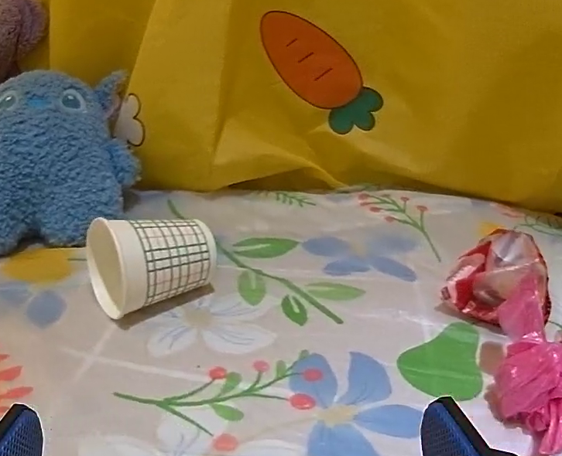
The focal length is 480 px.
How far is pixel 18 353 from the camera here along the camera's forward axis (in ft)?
0.839

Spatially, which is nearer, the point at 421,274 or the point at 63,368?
the point at 63,368

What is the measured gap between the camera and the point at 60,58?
45.6 centimetres

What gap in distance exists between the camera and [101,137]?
0.429 metres

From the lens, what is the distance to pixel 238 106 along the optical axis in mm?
474

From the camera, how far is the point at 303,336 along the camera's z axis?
30.7cm

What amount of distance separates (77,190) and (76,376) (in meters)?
0.189

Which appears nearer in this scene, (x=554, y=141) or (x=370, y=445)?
(x=370, y=445)

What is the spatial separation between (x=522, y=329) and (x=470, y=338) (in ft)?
0.206

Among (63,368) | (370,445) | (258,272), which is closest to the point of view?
(370,445)

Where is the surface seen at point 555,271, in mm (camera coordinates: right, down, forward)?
(265, 35, 398)

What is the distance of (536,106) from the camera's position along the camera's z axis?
1.381ft

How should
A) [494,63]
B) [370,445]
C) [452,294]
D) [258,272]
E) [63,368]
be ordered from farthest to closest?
[494,63] → [258,272] → [452,294] → [63,368] → [370,445]

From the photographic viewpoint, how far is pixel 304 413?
0.242m

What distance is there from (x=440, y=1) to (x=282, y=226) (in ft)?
0.935

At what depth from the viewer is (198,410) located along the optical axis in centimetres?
23.7

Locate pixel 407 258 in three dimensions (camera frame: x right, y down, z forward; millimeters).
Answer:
(114, 26, 413)

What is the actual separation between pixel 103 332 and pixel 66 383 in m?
0.053

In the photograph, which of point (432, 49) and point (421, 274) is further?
point (432, 49)

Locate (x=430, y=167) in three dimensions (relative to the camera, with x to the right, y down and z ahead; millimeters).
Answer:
(168, -70, 512)

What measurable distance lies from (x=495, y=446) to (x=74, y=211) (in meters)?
0.363

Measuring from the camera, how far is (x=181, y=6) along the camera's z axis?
380mm

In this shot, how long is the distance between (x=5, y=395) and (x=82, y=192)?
0.674 ft
